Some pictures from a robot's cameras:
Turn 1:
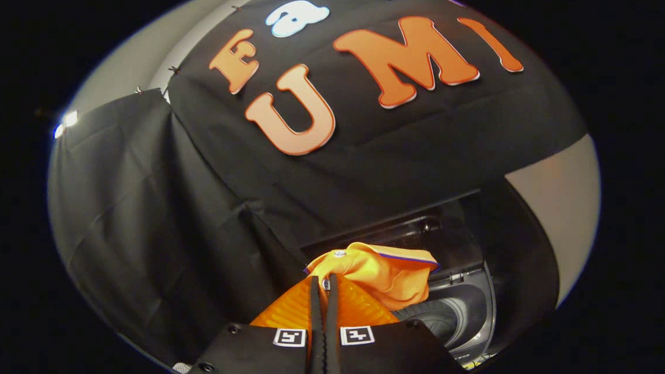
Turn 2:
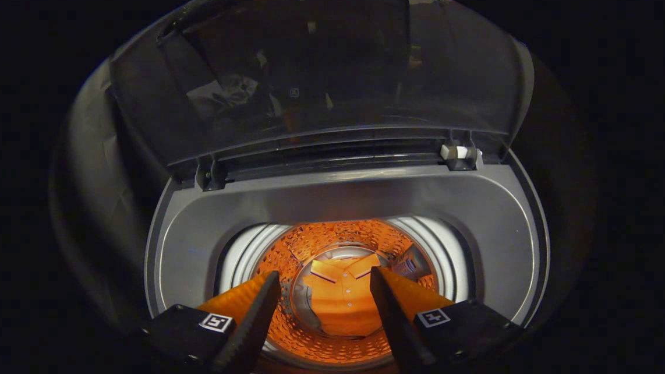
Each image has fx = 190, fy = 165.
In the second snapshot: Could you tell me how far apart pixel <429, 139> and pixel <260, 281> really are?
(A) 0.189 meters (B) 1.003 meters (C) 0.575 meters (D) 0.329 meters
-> A
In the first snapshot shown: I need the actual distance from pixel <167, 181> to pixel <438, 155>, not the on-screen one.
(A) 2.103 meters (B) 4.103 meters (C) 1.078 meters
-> C
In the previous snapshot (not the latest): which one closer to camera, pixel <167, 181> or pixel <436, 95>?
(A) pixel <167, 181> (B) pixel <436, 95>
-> B
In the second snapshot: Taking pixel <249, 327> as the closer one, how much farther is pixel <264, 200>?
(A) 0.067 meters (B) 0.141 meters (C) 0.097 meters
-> C
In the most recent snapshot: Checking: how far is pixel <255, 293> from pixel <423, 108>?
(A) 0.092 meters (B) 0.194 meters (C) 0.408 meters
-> B
